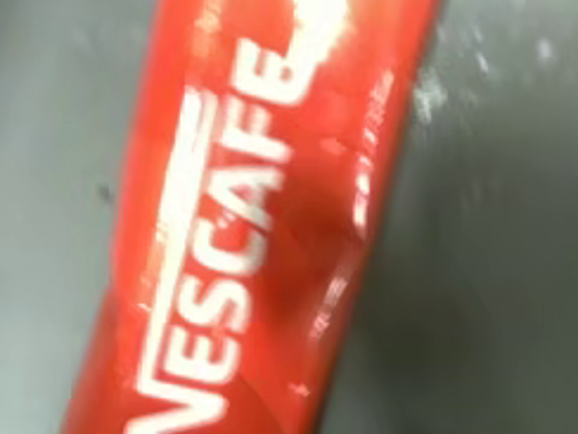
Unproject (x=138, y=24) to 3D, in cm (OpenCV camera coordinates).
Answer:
(-1.8, -2.2, 9.4)

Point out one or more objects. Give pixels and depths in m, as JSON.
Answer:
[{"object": "red Nescafe sachet", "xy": [254, 271], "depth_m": 0.084}]

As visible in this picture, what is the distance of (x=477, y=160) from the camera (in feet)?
0.302

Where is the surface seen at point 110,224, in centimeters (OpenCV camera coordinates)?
(-2.2, 0.1, 9.6)

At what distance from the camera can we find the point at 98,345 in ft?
0.284

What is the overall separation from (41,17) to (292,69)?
0.105 ft

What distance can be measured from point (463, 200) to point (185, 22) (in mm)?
38

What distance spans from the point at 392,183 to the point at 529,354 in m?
0.027

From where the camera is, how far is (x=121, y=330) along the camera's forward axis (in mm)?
85

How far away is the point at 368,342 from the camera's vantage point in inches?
3.71

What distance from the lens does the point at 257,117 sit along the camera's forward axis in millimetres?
85

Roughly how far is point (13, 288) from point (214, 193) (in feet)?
0.105

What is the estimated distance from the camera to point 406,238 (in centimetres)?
9.3

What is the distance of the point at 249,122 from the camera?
0.277 feet

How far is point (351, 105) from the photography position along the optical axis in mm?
86
